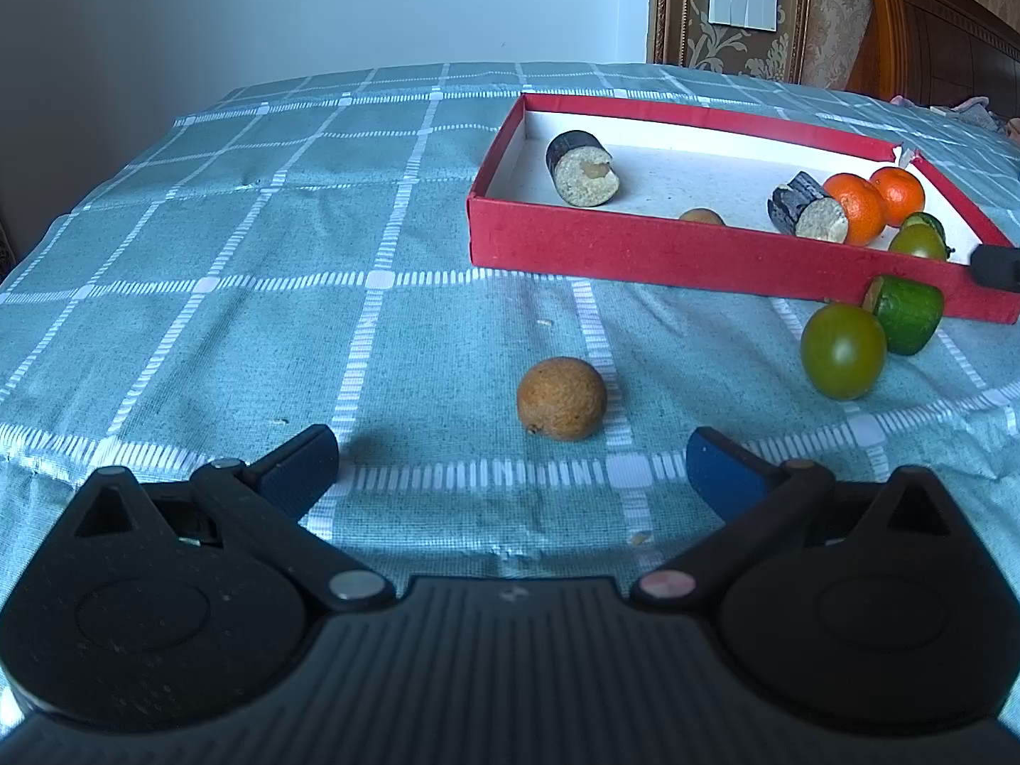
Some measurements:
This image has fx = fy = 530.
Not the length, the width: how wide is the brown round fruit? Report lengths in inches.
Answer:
approx. 1.1 inches
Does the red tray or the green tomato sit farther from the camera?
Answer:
the red tray
